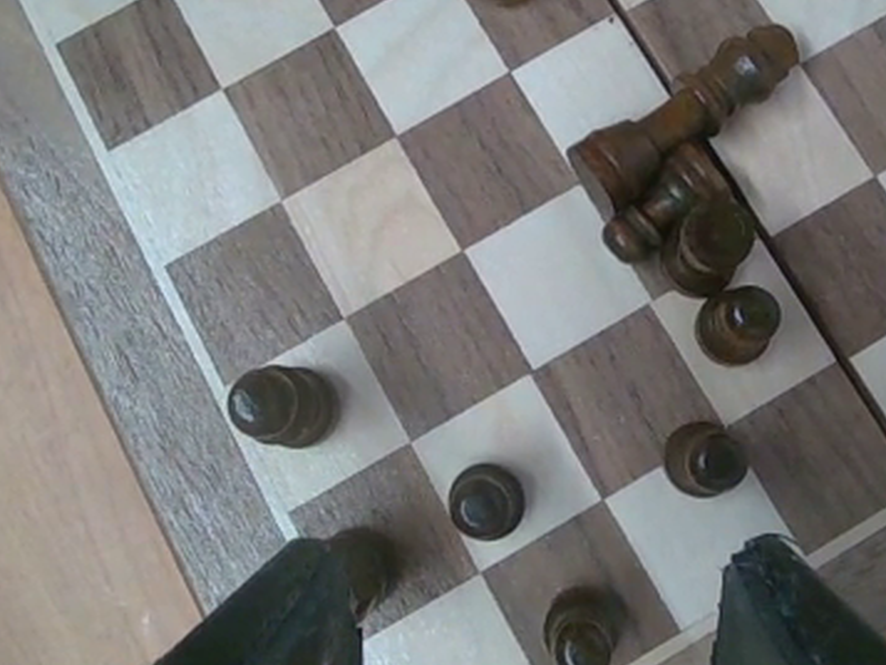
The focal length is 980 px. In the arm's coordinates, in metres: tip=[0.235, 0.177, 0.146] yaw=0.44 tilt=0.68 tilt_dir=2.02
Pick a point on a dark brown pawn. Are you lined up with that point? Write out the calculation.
Dark brown pawn: at (485, 495)
Going straight down, the gripper lands at: (539, 525)
Gap right in the image: about -0.010 m
Gap up in the image: about 0.007 m
Image right, in the arm's axes = (cos(yaw), sin(yaw)) = (cos(0.44), sin(0.44)) = (0.905, 0.426)
Image up, in the arm's axes = (-sin(yaw), cos(yaw)) = (-0.426, 0.905)
Move = gap right * image right + gap up * image up = -0.010 * (0.905, 0.426) + 0.007 * (-0.426, 0.905) = (-0.012, 0.002) m
Target = tip + move = (0.235, 0.177) + (-0.012, 0.002) = (0.223, 0.179) m
Length of the move = sqrt((-0.012)^2 + 0.002^2) = 0.012 m
Lined up (within 0.02 m)? 0.012 < 0.02, so yes
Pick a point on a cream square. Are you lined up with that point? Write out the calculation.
Cream square: at (368, 222)
Going straight down, the gripper lands at: (539, 525)
Gap right in the image: about -0.038 m
Gap up in the image: about 0.065 m
Image right, in the arm's axes = (cos(yaw), sin(yaw)) = (cos(0.44), sin(0.44)) = (0.905, 0.426)
Image up, in the arm's axes = (-sin(yaw), cos(yaw)) = (-0.426, 0.905)
Move = gap right * image right + gap up * image up = -0.038 * (0.905, 0.426) + 0.065 * (-0.426, 0.905) = (-0.062, 0.043) m
Target = tip + move = (0.235, 0.177) + (-0.062, 0.043) = (0.173, 0.220) m
Length of the move = sqrt((-0.062)^2 + 0.043^2) = 0.075 m
Lined up (within 0.02 m)? 0.075 >= 0.02, so no
